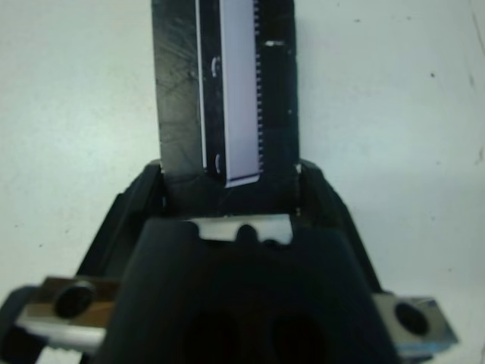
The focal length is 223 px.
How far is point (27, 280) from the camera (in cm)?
11.3
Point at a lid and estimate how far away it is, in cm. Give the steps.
Location: (238, 84)
Edge pixels: (158, 109), (297, 104)
Size in the image = √((297 − 158)² + (109 − 104)²) = 139 px
True size ≈ 6.1 cm
Depth = focal length × true size ÷ size in the image = 223 × 6.1 ÷ 139 = 9.8 cm
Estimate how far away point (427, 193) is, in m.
0.140
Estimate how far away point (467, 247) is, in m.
0.145
